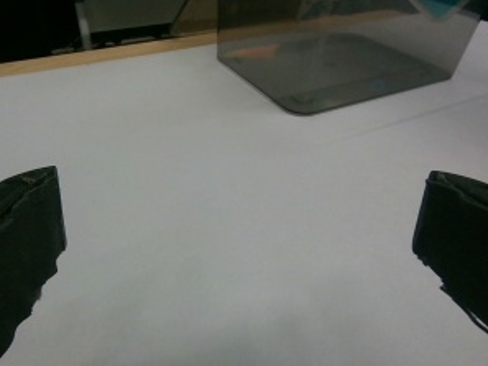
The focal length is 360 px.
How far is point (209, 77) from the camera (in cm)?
38.3
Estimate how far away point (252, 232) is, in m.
0.21
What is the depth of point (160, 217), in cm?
22.3
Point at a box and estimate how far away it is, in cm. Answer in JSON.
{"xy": [337, 38], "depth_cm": 28.1}
